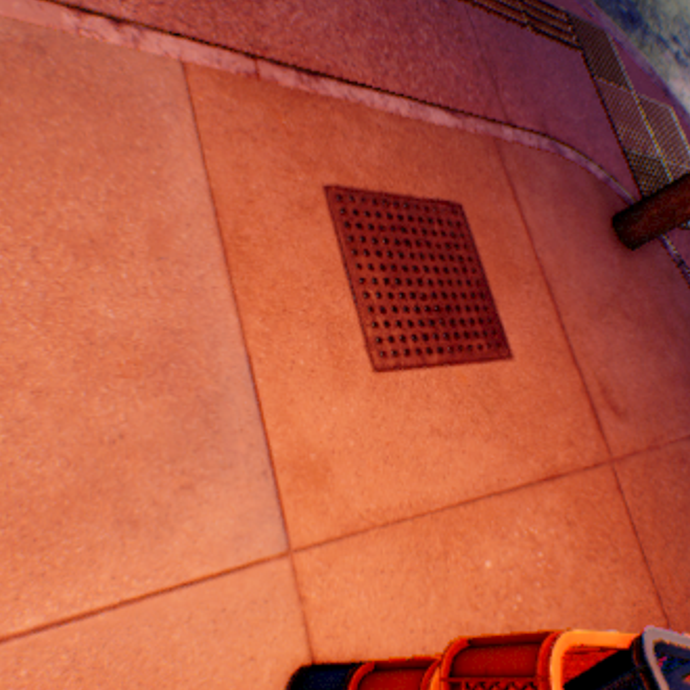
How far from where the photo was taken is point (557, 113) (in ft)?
11.2

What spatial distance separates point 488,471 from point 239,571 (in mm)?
931

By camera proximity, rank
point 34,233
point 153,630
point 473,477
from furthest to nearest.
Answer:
1. point 473,477
2. point 34,233
3. point 153,630

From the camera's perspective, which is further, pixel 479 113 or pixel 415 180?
pixel 479 113

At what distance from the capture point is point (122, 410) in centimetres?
159

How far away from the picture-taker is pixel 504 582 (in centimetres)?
206

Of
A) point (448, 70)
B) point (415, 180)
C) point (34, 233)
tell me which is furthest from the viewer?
point (448, 70)

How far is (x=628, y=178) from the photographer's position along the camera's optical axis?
365cm

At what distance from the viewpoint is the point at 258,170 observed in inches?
82.3

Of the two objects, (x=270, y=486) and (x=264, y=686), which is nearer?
(x=264, y=686)

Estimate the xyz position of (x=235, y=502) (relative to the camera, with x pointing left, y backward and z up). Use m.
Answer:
(0.26, -1.66, -0.38)

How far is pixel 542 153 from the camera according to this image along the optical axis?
10.5ft

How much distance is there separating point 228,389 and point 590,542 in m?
1.44

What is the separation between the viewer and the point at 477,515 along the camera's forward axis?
6.87 feet

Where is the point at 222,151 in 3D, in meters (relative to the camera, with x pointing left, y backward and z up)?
(0.36, -2.04, 0.59)

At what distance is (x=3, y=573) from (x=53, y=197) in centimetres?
87

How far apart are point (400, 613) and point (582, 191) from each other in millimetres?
2347

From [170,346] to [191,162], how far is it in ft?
1.92

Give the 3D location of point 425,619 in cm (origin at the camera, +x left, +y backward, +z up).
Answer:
(-23, -185, -75)

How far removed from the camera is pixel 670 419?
2.97 m

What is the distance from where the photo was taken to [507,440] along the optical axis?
90.5 inches

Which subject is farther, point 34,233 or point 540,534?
point 540,534

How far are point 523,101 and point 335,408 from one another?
2.14 m
